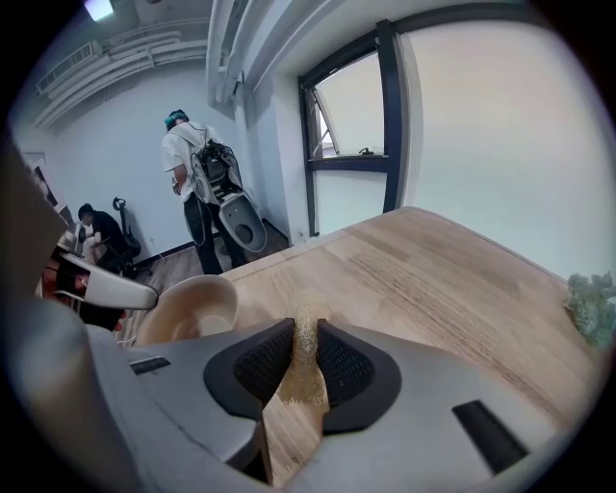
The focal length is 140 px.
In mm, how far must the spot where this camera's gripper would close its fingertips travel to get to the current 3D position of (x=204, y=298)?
121

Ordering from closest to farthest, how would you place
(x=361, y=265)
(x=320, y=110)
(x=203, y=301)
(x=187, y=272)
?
1. (x=203, y=301)
2. (x=361, y=265)
3. (x=320, y=110)
4. (x=187, y=272)

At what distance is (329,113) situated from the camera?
1089mm

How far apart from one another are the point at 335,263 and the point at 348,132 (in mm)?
1380

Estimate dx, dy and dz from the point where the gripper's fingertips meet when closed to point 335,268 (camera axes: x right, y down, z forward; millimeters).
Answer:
(48, -18, 113)

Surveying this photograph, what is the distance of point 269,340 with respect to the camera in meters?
0.074

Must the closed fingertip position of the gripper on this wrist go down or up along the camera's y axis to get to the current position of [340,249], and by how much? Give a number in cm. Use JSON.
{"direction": "up", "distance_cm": 4.5}

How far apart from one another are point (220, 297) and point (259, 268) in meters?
0.090

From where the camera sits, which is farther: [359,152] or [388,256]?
[359,152]

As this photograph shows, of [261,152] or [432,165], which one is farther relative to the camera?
[261,152]

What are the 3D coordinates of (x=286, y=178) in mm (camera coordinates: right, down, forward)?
(-210, -631, 1289)

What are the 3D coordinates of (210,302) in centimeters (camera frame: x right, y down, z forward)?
(-11.5, 6.7, 14.5)

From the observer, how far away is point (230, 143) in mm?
1607

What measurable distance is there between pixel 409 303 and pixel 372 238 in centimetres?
16.5

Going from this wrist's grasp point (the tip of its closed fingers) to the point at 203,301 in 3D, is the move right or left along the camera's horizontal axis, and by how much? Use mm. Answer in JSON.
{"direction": "left", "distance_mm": 116}

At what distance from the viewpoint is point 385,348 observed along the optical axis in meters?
0.060

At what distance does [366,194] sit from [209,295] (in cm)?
104.9

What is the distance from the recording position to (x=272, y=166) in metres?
1.387

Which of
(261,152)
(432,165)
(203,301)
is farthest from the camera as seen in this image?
(261,152)

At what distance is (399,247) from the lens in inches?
9.92

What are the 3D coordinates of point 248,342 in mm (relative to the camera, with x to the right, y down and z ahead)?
(-31, 51, 65)

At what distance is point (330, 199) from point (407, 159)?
0.759 metres

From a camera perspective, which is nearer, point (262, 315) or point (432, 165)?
point (262, 315)

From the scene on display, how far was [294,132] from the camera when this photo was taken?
1127 millimetres

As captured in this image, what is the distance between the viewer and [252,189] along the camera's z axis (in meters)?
1.725

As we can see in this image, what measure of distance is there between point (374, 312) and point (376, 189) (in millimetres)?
919

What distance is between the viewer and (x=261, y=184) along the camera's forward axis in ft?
6.141
